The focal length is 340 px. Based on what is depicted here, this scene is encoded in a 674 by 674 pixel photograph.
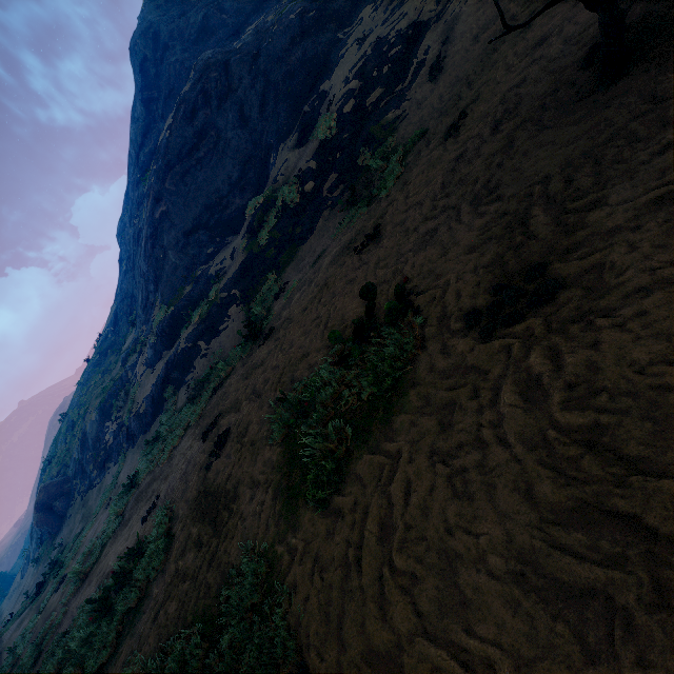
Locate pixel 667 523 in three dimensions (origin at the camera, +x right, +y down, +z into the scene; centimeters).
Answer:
(134, 76, 137)

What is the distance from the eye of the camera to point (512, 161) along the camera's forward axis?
4152mm

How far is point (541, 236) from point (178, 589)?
20.0 ft

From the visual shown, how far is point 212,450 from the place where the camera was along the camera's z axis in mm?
7168

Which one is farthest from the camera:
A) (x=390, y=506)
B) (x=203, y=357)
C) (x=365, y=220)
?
(x=203, y=357)

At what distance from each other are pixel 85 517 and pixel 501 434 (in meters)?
26.5

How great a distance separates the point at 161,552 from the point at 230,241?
15877 mm

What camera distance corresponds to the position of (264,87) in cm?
1805

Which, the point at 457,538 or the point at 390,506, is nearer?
the point at 457,538

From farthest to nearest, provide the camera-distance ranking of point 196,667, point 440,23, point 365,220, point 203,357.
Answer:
point 203,357 → point 440,23 → point 365,220 → point 196,667

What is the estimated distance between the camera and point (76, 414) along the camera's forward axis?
32.2m

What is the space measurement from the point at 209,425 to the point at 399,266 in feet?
21.7

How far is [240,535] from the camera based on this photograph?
13.6 feet

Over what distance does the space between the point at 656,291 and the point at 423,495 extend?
190cm

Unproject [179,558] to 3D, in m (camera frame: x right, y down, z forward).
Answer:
(-2.47, 3.48, 5.30)

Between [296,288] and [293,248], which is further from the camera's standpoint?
[293,248]

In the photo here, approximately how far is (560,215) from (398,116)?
941cm

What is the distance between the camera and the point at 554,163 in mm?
3451

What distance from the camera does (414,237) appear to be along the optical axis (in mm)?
5219

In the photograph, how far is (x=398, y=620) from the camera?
199 centimetres

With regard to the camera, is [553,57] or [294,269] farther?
[294,269]

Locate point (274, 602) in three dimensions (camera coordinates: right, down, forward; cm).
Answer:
(-55, 232, 295)

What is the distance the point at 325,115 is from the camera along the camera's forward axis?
1291 centimetres
